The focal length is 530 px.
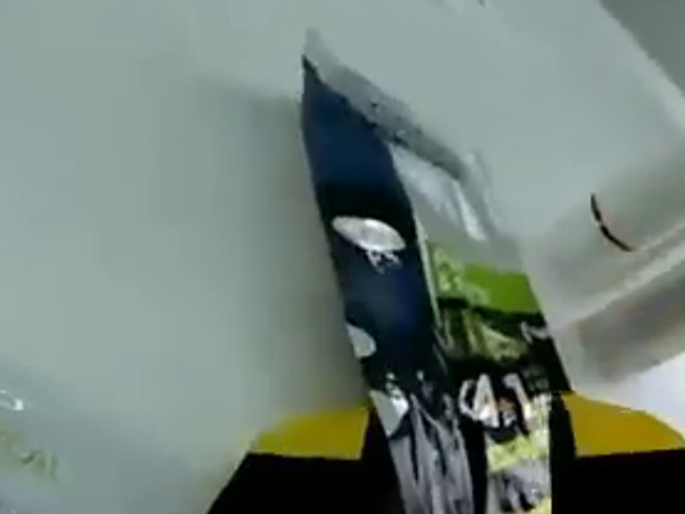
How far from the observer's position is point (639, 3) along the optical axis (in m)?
2.136

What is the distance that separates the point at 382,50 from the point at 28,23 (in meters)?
0.148

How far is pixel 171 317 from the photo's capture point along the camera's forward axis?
10.6 centimetres

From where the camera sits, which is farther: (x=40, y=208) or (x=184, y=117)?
(x=184, y=117)

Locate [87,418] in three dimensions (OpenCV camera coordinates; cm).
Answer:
(-4.8, 3.1, 8.6)

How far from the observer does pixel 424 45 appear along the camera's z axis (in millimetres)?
240

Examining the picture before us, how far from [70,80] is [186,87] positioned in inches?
1.36

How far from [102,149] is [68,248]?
0.088ft

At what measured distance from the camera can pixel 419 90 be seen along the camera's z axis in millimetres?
215

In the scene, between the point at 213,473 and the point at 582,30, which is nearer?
the point at 213,473

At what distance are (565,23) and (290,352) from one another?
0.530 metres

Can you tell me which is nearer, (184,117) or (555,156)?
(184,117)

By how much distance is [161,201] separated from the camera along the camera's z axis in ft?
0.383

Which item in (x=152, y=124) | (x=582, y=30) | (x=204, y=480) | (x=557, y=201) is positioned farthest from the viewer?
(x=582, y=30)

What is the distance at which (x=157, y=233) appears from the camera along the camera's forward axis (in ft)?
0.369

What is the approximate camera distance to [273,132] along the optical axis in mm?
150

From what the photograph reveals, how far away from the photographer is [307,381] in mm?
120

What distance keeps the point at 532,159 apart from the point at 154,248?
0.208 m

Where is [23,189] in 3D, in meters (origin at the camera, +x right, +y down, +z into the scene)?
(-0.068, -0.010, 0.095)

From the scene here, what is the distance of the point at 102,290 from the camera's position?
99 millimetres

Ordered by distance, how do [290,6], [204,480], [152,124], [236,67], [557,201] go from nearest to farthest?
[204,480] < [152,124] < [236,67] < [290,6] < [557,201]

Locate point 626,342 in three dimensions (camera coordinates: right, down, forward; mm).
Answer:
(132, 45, 221)
